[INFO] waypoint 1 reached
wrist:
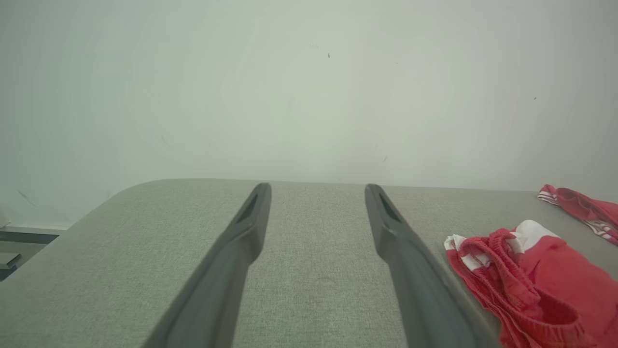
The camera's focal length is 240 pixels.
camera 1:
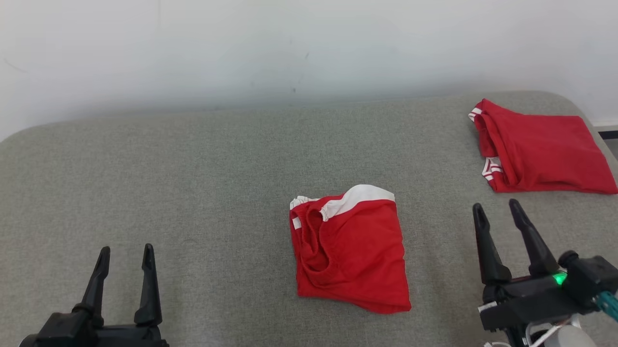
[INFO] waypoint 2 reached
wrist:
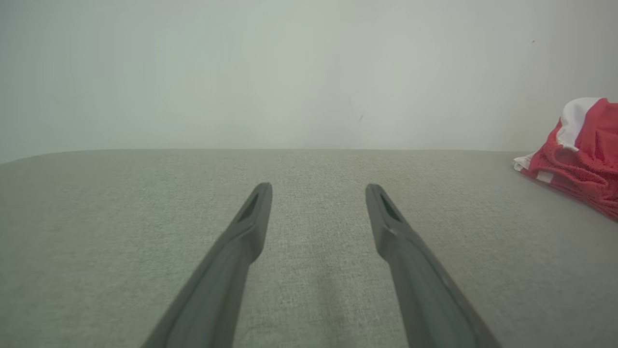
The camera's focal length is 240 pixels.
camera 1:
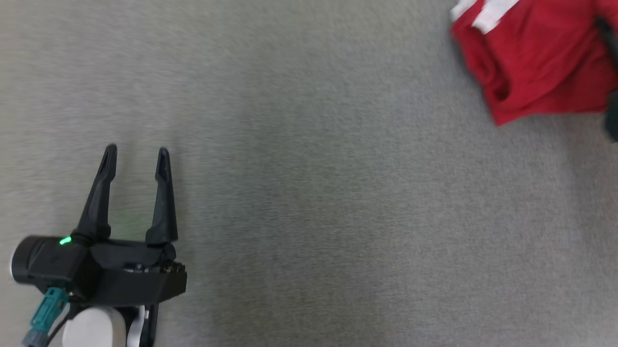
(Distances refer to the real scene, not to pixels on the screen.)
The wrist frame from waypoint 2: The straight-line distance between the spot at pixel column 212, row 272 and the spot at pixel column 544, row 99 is 88 centimetres.
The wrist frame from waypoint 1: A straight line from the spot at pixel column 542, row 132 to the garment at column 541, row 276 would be 66 centimetres long.
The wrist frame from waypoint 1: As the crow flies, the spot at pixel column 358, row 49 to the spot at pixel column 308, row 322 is 56 centimetres.
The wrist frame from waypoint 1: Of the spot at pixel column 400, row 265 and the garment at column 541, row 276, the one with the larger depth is the garment at column 541, row 276.
